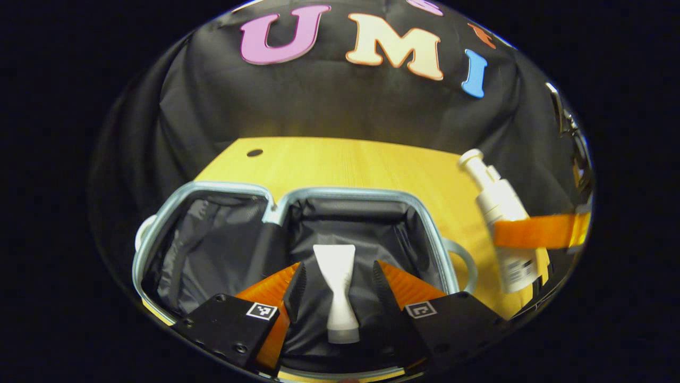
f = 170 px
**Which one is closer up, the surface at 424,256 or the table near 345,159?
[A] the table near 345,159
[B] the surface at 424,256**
B

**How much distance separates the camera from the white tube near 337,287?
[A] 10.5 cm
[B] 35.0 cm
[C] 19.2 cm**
C

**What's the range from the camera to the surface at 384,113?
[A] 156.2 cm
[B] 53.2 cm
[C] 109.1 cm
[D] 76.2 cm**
B

